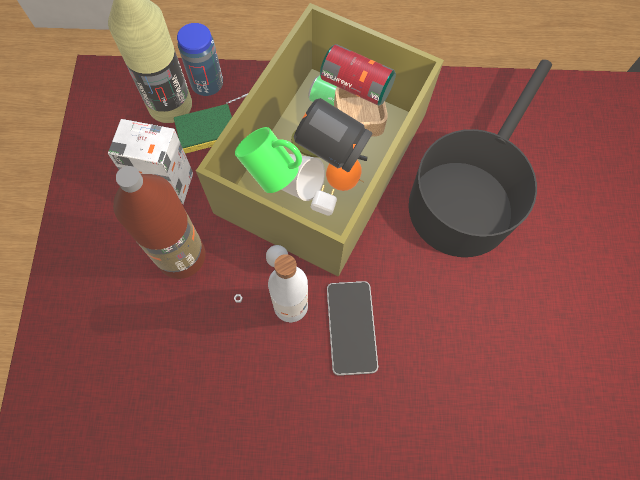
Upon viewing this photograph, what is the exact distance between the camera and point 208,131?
1.059 meters

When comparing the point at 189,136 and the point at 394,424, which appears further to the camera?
the point at 189,136

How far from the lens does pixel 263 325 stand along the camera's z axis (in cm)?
95.7

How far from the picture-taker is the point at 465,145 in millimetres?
1011

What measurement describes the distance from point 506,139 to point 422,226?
20.7 cm

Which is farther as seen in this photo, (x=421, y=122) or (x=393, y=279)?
(x=421, y=122)

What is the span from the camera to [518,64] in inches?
88.57

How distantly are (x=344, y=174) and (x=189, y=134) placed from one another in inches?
12.25

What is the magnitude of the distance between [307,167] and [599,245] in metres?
0.554

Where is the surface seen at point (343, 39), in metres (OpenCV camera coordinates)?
(0.043, -0.367, 1.015)

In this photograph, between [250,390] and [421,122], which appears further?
[421,122]

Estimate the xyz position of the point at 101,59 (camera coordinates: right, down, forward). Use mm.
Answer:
(-450, -372, 1144)

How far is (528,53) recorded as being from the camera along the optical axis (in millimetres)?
2270

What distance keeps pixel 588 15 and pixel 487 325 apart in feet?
6.409

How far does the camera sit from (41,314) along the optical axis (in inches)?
37.69

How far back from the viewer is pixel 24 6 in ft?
7.094

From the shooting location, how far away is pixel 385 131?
1092mm

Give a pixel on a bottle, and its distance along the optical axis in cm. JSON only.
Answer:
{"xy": [158, 222], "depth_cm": 76.5}

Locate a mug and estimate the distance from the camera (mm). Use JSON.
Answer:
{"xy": [268, 159], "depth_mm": 878}
